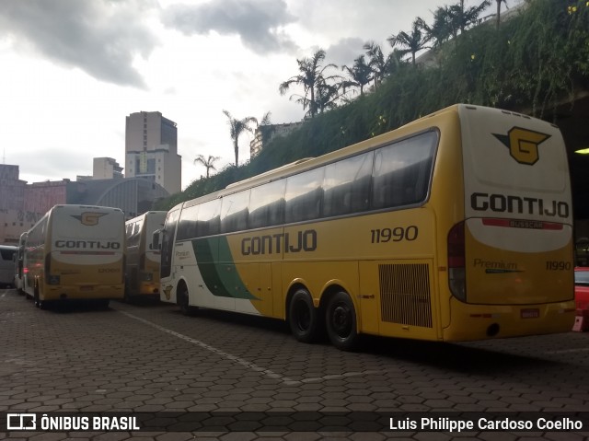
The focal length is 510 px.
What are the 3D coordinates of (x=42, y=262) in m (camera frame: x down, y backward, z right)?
(1.34, -16.19, -7.94)

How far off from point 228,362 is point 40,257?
12320mm

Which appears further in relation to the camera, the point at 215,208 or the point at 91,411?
the point at 215,208

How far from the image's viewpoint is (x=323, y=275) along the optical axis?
862cm

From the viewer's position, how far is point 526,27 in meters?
11.2

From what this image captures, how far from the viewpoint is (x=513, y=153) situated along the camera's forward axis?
22.3 feet

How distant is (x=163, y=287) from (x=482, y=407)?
1286 cm

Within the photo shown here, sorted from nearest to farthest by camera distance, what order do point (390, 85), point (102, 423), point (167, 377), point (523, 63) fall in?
point (102, 423) < point (167, 377) < point (523, 63) < point (390, 85)

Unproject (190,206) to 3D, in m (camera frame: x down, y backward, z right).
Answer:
(-0.40, -14.77, -3.01)

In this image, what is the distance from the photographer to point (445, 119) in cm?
661

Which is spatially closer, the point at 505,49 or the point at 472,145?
the point at 472,145

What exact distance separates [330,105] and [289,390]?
15735 millimetres

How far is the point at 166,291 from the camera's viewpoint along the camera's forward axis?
16.0 meters

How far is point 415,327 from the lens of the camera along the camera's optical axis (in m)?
6.68

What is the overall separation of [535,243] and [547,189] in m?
0.82

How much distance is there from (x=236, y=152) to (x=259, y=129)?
7.43 m

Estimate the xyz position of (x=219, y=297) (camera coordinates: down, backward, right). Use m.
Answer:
(1.88, -12.49, -1.83)

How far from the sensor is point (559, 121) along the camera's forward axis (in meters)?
12.5

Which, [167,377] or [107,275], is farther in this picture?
[107,275]

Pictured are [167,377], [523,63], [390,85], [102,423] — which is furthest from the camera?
[390,85]

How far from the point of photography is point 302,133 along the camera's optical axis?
20.7 m

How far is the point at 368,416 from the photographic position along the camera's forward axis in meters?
4.64

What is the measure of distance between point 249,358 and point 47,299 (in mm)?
10526
